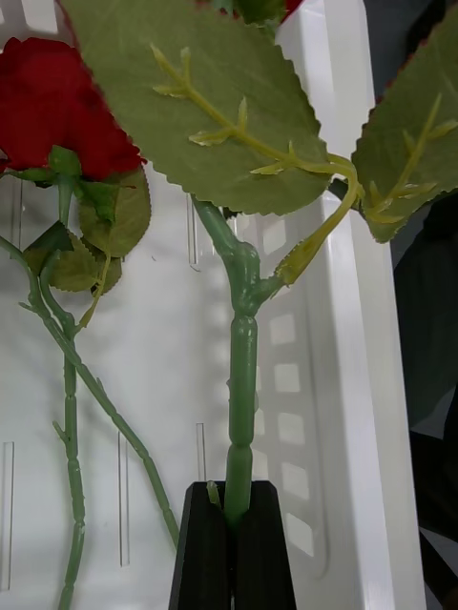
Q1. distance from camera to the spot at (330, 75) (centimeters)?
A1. 18.2 cm

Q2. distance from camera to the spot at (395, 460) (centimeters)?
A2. 27.3 cm

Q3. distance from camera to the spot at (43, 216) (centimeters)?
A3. 22.6 cm

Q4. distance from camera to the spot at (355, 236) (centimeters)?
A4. 29.5 cm

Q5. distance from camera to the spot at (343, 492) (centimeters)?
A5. 16.1 cm

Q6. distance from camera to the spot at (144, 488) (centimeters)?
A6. 21.5 cm

